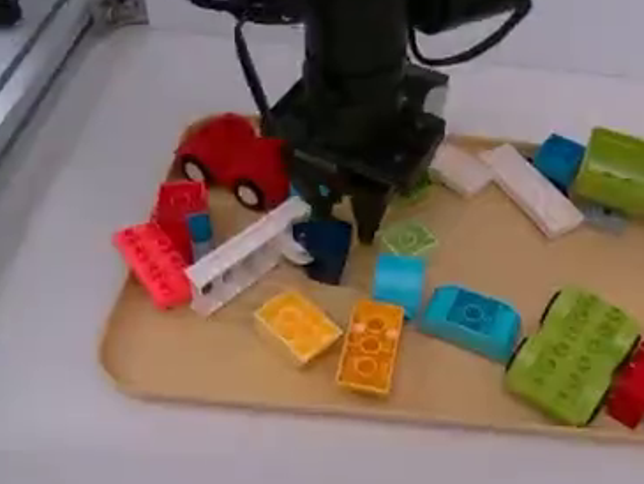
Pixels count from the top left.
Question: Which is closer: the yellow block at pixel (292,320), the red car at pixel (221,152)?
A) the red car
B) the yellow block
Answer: B)

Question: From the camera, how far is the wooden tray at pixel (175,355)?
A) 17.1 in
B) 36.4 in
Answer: A)

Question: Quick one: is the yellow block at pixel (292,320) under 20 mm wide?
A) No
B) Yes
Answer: A)

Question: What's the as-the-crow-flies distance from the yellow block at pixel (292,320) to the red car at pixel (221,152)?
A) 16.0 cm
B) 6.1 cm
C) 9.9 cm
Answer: A)

